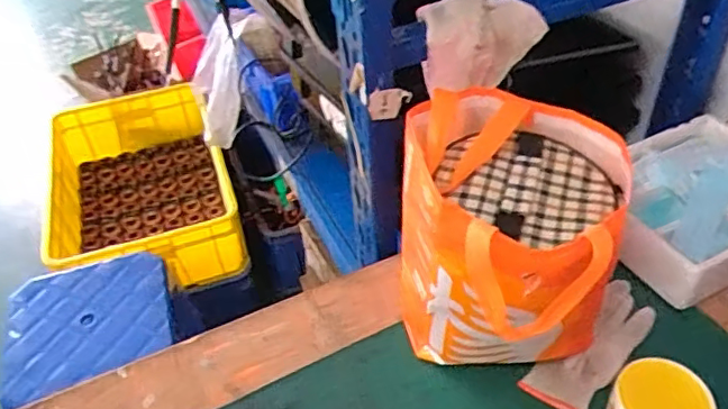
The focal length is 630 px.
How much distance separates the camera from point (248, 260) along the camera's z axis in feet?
4.914

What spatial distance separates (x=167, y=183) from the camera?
1.676 metres

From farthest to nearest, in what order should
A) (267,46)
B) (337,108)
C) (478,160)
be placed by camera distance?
1. (267,46)
2. (337,108)
3. (478,160)

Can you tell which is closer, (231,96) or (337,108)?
(337,108)

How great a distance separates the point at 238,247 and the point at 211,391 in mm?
745

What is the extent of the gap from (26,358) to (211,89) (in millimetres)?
693

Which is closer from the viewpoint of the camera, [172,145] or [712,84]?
[712,84]

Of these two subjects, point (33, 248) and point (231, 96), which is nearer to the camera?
point (231, 96)

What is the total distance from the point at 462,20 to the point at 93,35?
2.179m

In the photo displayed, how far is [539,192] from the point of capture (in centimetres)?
62.6

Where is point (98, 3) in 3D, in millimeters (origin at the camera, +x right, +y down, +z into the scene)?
(-1084, -818, 2573)

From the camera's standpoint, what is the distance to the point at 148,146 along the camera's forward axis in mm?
1774

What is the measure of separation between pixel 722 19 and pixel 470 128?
562 millimetres

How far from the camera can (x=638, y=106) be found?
1.215 metres

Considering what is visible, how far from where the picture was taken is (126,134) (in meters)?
1.717

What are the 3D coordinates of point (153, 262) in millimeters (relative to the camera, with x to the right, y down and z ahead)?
(-403, 111, 1206)

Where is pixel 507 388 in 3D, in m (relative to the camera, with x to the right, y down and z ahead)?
(0.159, 0.204, 0.701)

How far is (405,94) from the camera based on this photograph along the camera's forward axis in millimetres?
727

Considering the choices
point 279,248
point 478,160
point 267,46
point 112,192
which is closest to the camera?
point 478,160

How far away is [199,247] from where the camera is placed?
4.568ft

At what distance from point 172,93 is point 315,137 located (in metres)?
0.627

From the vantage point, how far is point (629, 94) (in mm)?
1198

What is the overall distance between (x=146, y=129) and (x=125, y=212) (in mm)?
264
